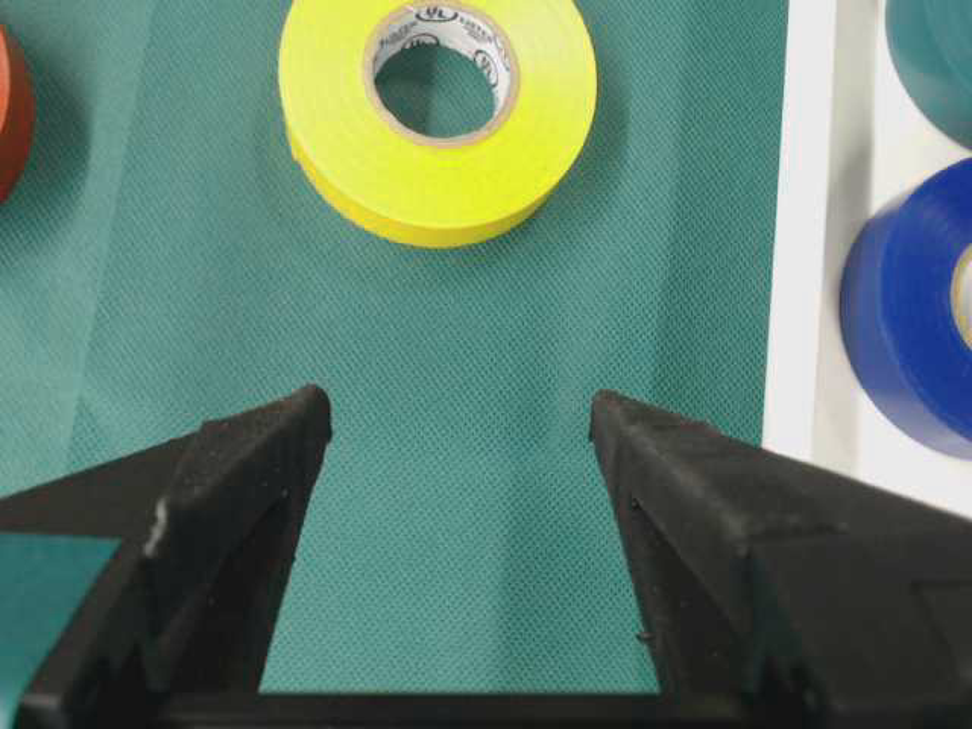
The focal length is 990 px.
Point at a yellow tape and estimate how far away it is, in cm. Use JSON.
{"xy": [442, 169], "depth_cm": 22.0}
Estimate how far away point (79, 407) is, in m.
0.225
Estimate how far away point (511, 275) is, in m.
0.243
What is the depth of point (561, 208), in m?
0.247
